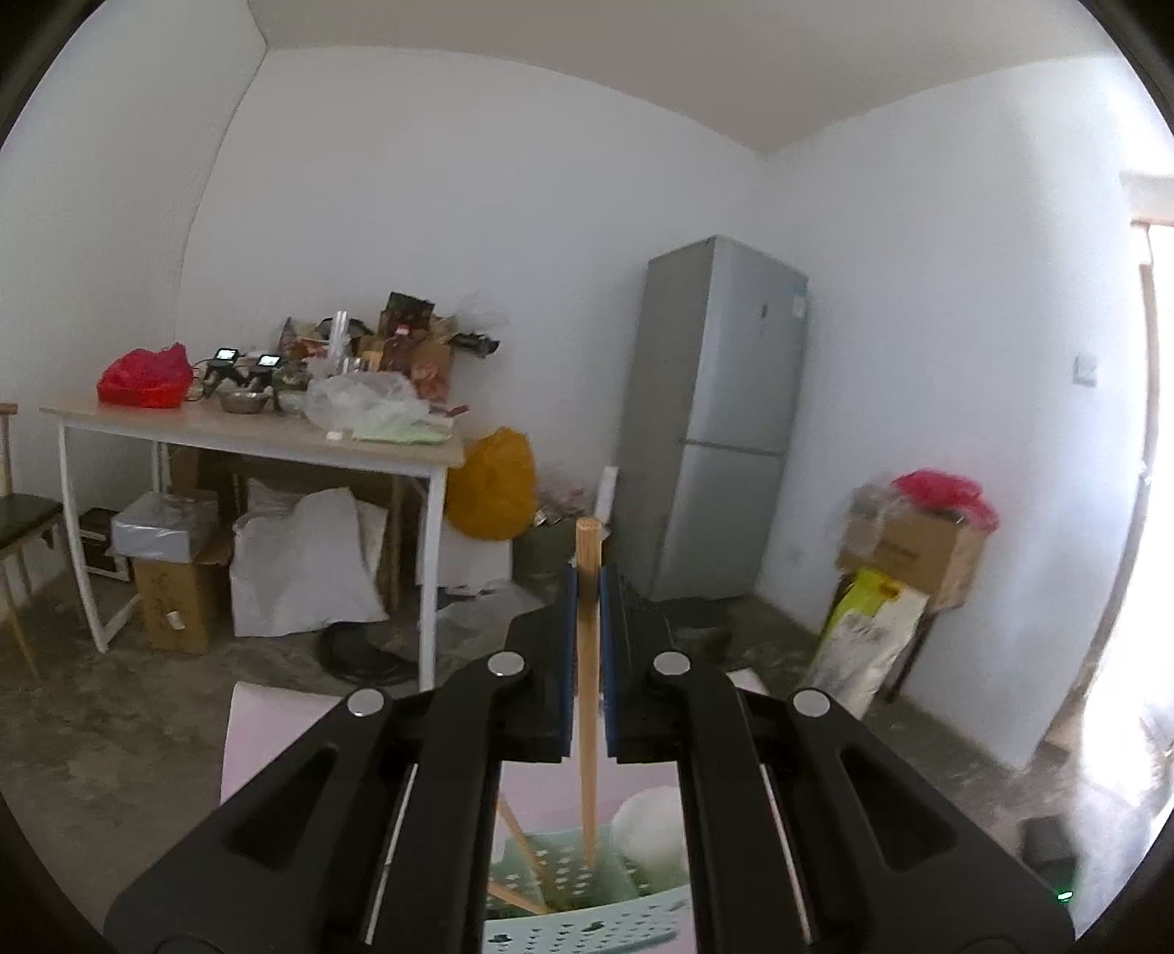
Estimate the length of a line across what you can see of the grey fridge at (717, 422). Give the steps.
Physical span ≈ 88.7 cm
Edges: (623, 407), (791, 435)
Apparent span = sqrt((791 - 623)^2 + (435 - 407)^2) = 170 px
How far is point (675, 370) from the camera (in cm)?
201.9
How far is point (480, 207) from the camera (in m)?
1.95
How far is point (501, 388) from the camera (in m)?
2.16
